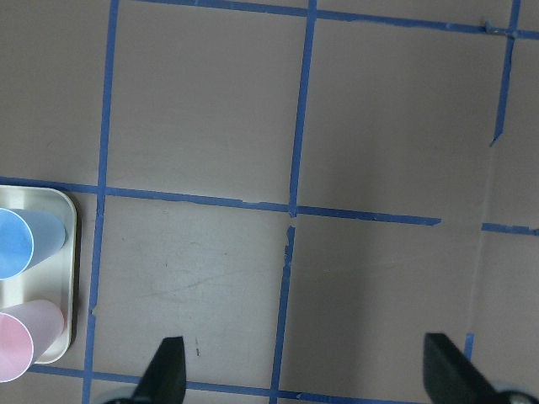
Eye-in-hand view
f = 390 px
> Estimate the distance from the fingertips to the IKEA cup seen at [32, 235]. (Unit: cm)
36.0 cm
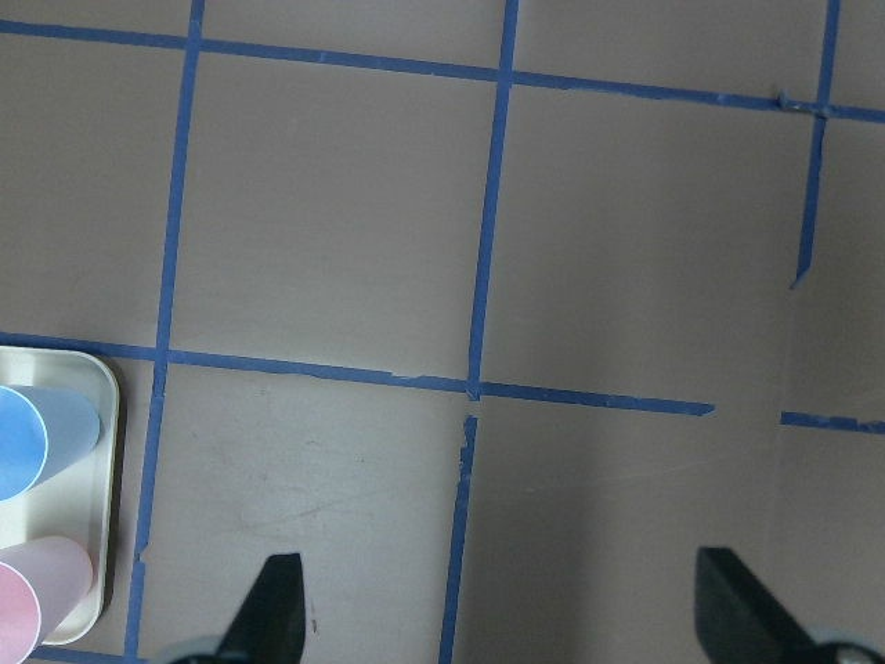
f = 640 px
> Estimate the distance from the fingertips to the IKEA cup seen at [50, 425]. (Unit: cm)
36.8 cm
